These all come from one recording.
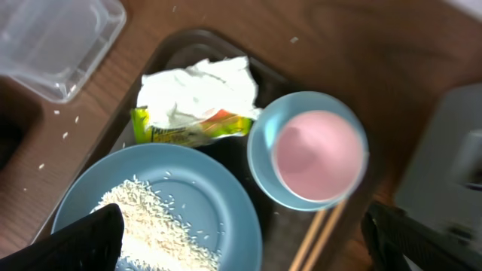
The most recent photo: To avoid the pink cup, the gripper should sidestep left.
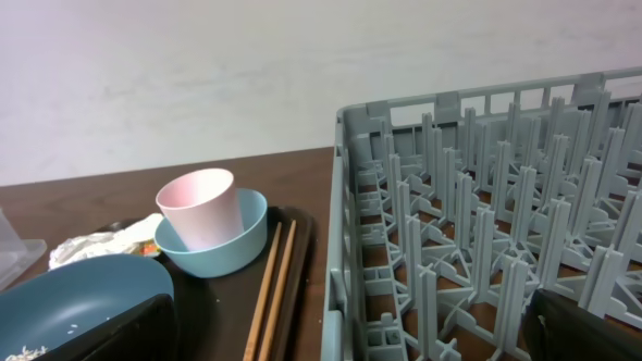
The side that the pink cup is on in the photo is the left.
